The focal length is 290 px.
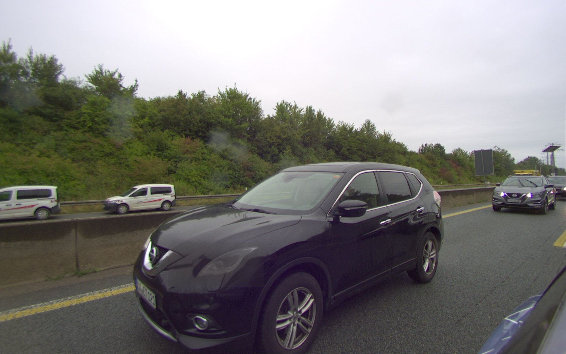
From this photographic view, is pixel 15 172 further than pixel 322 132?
No

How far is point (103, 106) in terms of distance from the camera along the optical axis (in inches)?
1183

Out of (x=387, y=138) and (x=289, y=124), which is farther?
(x=387, y=138)

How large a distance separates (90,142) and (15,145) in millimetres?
5512

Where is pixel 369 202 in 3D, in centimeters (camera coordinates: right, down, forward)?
(114, 35, 370)

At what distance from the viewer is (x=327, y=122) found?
187 ft

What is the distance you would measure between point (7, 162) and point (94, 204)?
783 centimetres

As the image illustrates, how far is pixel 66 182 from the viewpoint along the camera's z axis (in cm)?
2262

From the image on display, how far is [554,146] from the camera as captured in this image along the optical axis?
48.5 metres

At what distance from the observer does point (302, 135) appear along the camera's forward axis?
166 feet

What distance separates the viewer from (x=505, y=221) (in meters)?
9.64

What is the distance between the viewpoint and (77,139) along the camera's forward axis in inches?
1087

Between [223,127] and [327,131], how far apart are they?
70.6ft

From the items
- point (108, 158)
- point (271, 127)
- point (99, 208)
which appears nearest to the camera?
point (99, 208)

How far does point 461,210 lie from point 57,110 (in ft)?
114

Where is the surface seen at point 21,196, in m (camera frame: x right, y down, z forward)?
(-13.57, 1.13, 15.38)

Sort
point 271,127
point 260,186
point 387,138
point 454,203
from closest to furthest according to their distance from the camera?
point 260,186 < point 454,203 < point 271,127 < point 387,138

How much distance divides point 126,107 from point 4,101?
10.5m

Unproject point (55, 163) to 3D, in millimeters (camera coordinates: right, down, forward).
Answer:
(-16984, -755, 22181)

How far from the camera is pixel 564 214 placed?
1143 centimetres

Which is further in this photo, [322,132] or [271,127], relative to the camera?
[322,132]

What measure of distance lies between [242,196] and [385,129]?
215 feet

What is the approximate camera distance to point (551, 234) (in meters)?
7.39
